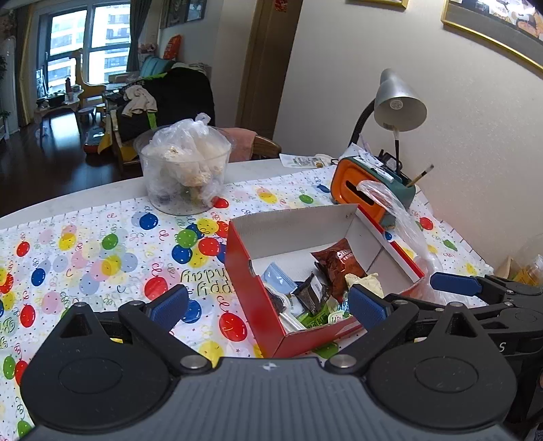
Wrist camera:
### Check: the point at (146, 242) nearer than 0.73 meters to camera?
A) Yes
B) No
A

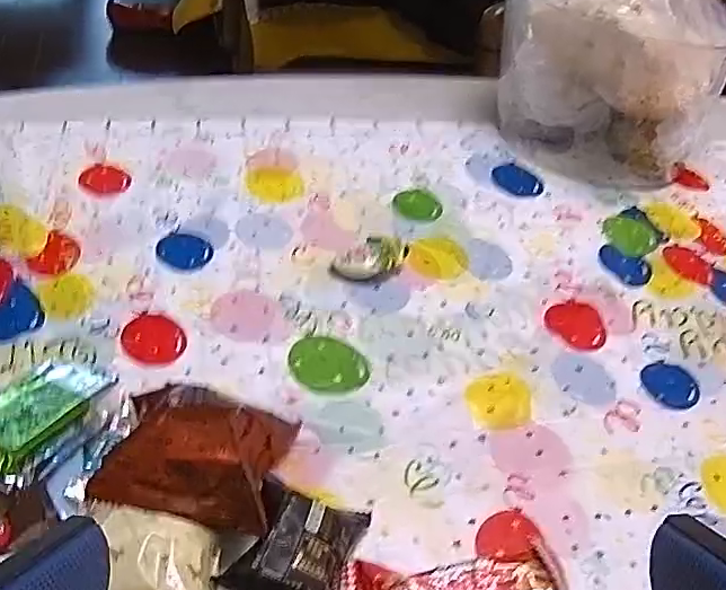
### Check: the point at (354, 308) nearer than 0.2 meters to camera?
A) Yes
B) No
B

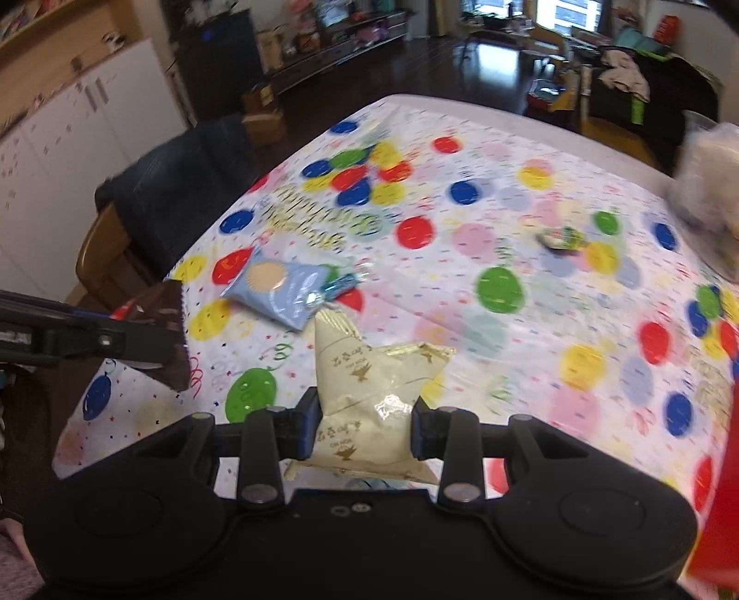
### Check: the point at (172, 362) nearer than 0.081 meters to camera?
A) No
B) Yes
A

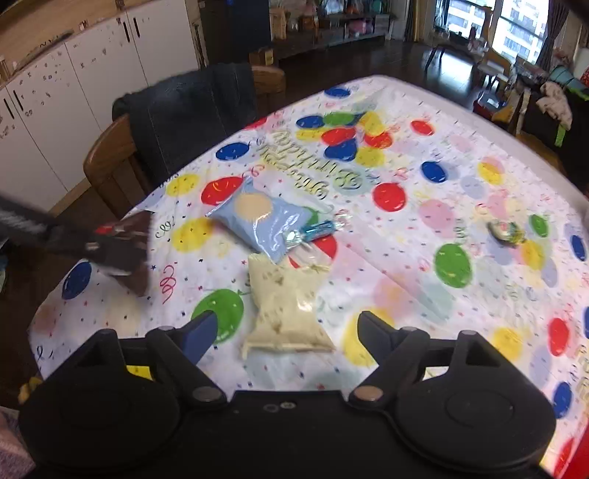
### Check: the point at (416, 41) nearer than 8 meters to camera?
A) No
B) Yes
B

